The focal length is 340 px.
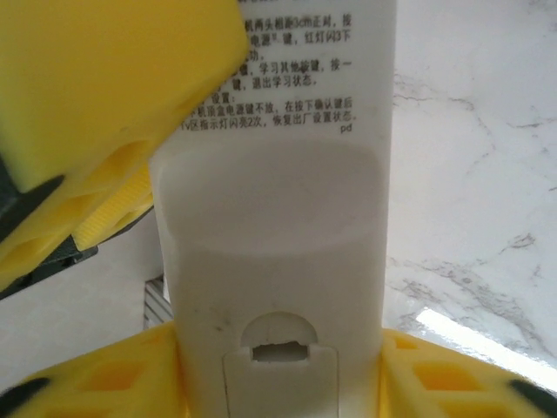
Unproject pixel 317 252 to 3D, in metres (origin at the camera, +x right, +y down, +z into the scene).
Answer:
(0.007, 0.008, 0.065)

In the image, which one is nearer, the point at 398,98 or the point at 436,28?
the point at 436,28

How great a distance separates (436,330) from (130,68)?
0.906 feet

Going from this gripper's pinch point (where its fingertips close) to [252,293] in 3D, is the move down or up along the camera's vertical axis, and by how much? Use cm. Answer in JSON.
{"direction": "up", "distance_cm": 2.0}

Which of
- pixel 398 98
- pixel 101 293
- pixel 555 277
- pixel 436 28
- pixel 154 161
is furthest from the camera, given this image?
pixel 101 293

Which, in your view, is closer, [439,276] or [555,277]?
[555,277]

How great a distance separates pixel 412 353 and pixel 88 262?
0.586 metres

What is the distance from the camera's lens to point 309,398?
7.1cm

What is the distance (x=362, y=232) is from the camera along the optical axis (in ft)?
0.219

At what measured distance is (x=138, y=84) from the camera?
4.6 centimetres

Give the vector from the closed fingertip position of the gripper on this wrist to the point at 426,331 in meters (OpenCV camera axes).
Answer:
(0.114, 0.056, 0.170)

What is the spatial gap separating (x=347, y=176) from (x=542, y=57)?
209 millimetres

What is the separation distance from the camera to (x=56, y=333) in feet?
1.804

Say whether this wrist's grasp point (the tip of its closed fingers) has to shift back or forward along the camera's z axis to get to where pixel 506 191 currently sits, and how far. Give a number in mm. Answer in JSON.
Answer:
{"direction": "forward", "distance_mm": 122}

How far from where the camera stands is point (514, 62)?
205mm

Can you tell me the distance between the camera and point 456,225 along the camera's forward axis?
239 millimetres

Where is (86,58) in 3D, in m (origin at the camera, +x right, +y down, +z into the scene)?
(-0.024, -0.019, 0.043)

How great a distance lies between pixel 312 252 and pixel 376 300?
21mm

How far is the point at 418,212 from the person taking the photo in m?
0.258

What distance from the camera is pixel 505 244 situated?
219 mm

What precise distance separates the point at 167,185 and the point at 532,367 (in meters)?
0.260

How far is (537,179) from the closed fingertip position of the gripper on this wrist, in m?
0.198

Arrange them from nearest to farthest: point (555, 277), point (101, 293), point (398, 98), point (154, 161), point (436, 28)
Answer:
1. point (154, 161)
2. point (555, 277)
3. point (436, 28)
4. point (398, 98)
5. point (101, 293)

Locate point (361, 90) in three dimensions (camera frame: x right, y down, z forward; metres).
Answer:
(0.015, -0.022, 0.061)

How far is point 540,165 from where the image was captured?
202mm

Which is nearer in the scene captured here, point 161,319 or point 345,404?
point 345,404

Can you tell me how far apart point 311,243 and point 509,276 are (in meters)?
0.214
